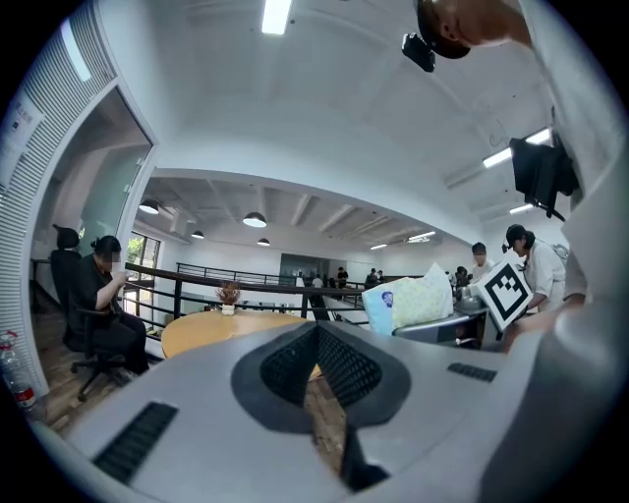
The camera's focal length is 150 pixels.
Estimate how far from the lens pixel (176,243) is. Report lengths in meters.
4.45 m
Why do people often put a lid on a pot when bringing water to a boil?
A lid traps heat, so the water boils sooner.
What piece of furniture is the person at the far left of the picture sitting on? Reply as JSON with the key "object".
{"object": "office chair"}
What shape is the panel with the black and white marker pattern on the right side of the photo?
The panel is square and tilted at an angle.
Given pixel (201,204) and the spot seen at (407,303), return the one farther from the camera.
pixel (201,204)
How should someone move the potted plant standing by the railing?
Hold the pot upright from its sides.
